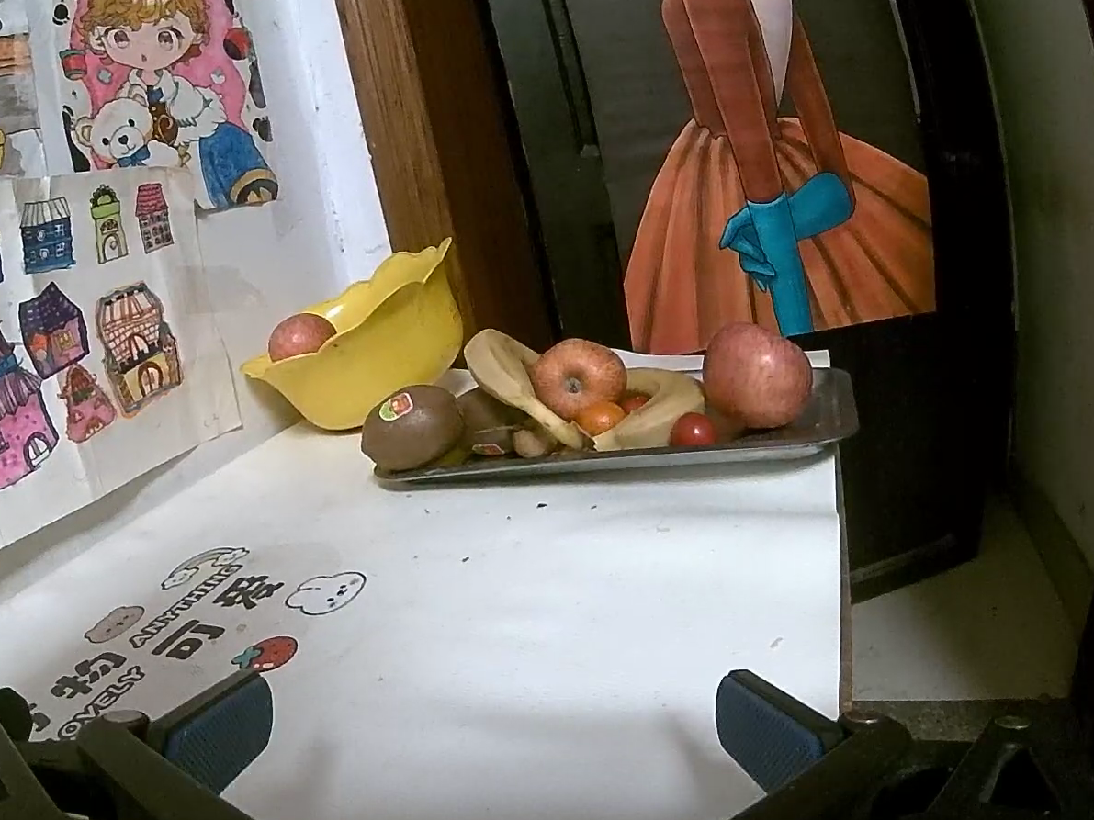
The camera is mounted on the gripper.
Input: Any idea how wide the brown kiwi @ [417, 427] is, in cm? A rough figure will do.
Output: Roughly 6cm
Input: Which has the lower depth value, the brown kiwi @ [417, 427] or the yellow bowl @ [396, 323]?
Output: The brown kiwi
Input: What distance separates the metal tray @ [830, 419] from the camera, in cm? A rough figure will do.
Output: Roughly 36cm
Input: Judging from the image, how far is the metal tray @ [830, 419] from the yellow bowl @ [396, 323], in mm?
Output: Roughly 334mm
